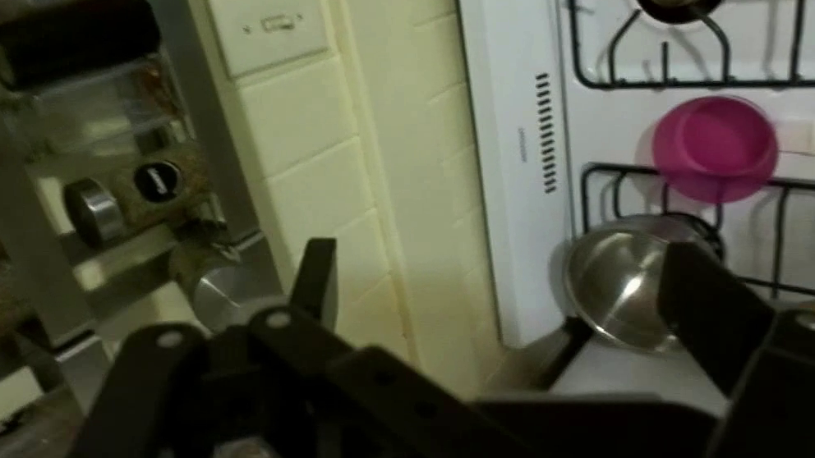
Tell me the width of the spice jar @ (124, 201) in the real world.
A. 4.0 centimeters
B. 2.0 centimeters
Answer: A
